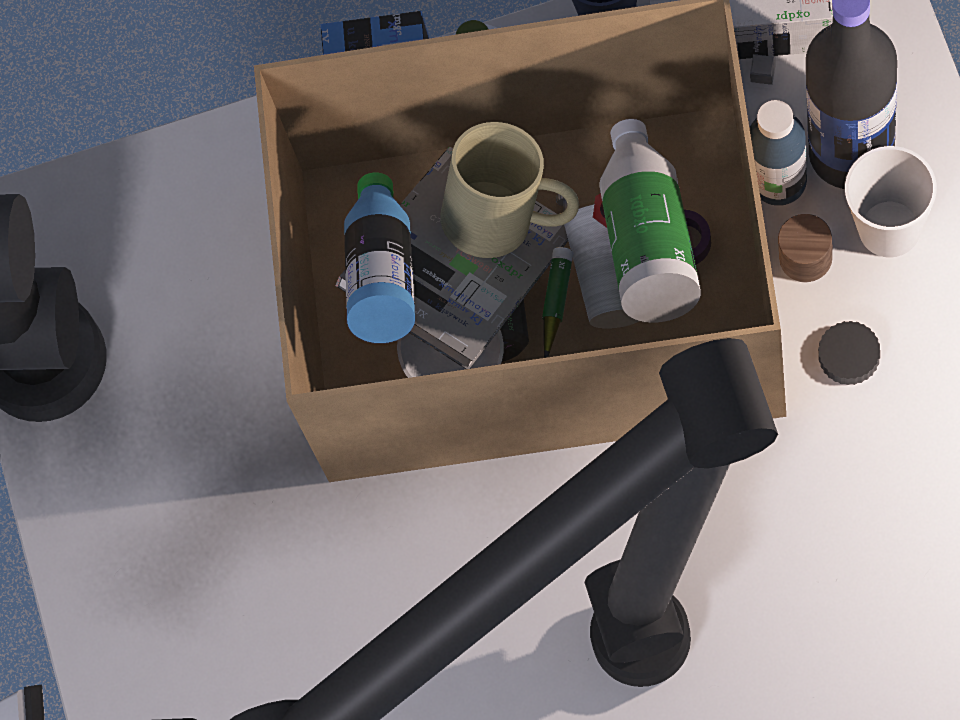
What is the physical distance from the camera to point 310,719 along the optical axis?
228.7 centimetres

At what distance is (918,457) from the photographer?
2.709 metres

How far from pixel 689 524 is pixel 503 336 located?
1.395 ft

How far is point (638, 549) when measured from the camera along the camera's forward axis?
2.417m

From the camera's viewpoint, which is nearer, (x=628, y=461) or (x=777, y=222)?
(x=628, y=461)

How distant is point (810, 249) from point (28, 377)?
687 millimetres

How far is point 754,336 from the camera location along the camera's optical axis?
8.325 feet

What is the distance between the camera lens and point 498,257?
269.9cm

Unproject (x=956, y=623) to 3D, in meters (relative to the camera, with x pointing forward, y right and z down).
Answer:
(2.658, 0.399, 0.220)

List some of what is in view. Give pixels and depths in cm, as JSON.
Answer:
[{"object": "bottle", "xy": [647, 229], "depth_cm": 256.6}]

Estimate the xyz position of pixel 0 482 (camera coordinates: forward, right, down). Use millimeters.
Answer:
(3550, -536, 137)

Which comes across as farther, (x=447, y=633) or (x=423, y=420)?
(x=423, y=420)

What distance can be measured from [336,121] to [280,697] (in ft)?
1.645

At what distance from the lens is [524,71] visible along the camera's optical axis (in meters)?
2.718

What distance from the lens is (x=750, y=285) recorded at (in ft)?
9.105

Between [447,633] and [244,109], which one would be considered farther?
[244,109]

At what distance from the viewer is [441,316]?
8.667ft

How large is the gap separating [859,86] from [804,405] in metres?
0.294
